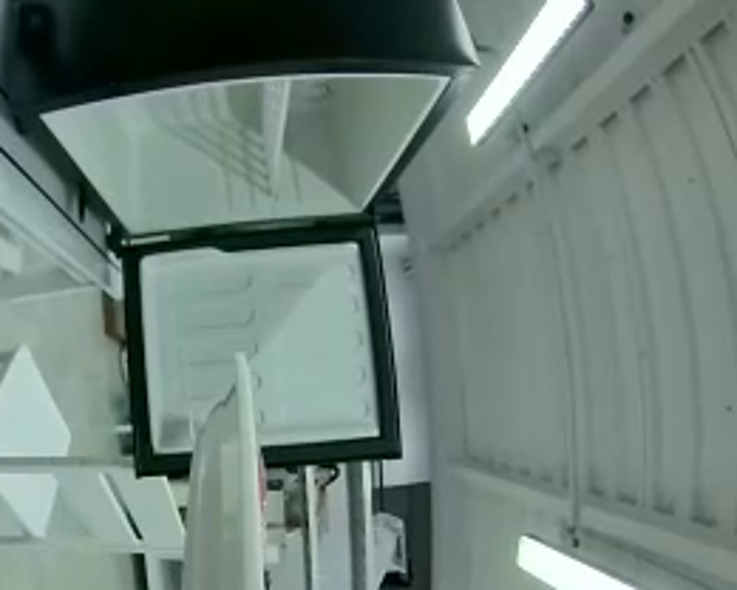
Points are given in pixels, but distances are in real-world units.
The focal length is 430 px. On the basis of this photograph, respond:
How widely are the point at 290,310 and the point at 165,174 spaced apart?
34.3 cm

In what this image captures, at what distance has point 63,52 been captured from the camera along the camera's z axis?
35.2cm

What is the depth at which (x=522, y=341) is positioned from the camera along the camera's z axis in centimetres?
313.1

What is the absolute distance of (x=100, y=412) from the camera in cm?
229.7

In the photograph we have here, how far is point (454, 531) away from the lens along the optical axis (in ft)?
12.19

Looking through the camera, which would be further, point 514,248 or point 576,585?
point 514,248

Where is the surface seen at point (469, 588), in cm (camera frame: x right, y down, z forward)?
(107.2, 251.1, 343.4)

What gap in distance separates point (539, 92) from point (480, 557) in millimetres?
3409

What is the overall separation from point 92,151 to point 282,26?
30.4 cm

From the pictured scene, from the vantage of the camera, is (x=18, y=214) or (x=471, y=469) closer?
(x=18, y=214)

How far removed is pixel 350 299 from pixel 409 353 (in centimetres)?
379.8

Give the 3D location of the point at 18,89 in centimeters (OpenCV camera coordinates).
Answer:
(-32.3, -23.3, 33.3)

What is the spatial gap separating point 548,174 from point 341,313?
8.182 feet

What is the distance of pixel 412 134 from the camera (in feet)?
1.92

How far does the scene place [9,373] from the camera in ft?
2.59

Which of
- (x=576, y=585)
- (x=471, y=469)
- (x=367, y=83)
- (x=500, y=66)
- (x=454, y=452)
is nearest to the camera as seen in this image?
(x=367, y=83)

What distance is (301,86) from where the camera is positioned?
760 mm

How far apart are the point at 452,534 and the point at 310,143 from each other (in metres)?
3.88

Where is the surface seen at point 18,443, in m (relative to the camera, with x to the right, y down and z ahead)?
(-0.832, 0.337, 0.759)

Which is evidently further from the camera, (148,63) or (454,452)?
(454,452)

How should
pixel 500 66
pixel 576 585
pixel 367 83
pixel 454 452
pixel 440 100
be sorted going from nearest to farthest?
pixel 440 100 < pixel 367 83 < pixel 576 585 < pixel 500 66 < pixel 454 452

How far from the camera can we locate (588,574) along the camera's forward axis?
1.77 meters

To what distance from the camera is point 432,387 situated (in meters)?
3.97
